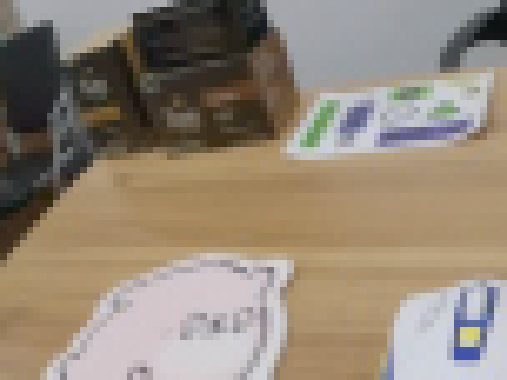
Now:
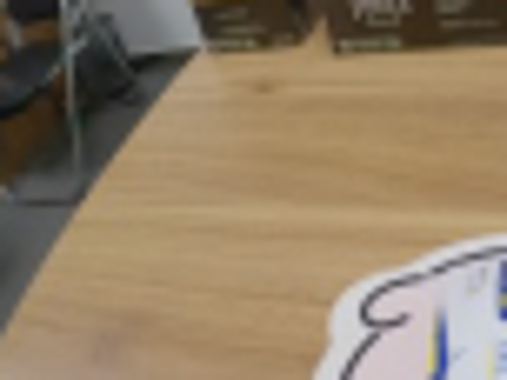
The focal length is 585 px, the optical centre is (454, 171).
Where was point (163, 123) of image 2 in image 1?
[64, 205]
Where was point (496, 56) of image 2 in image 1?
[258, 149]
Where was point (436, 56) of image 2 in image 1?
[224, 152]
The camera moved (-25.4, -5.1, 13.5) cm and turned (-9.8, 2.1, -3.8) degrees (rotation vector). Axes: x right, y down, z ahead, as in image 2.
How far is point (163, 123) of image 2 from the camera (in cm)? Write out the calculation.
Same point in image 1: (64, 205)
Lens distortion: too large to triangulate
Depth by eye ≈ 42.9 cm
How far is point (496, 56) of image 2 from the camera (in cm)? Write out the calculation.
Same point in image 1: (258, 149)
Lens distortion: too large to triangulate
Depth by eye ≈ 43.5 cm
